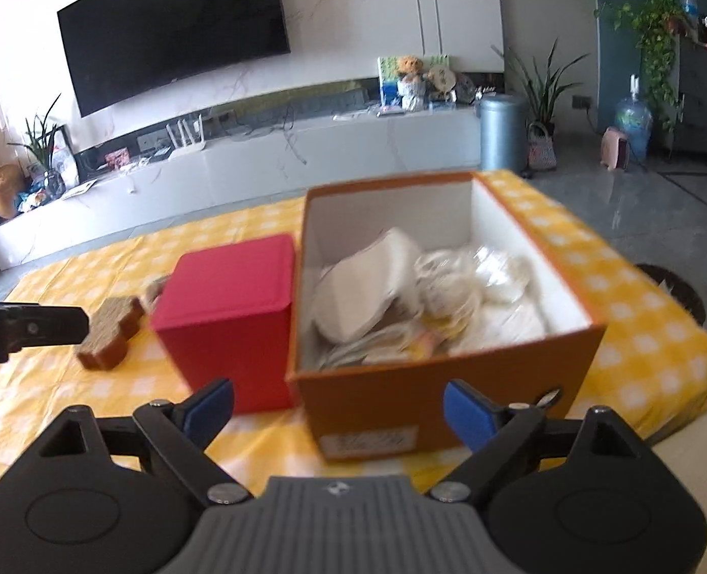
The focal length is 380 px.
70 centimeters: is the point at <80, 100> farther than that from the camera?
yes
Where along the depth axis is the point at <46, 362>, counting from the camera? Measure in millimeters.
Approximately 401 millimeters.
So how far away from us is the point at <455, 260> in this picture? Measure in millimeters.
346 millimeters or so.
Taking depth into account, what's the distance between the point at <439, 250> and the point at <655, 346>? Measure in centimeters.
Straight line: 30.5 centimeters.
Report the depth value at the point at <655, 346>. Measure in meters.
The depth is 0.315 meters.
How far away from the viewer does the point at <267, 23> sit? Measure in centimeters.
144.2 centimeters.
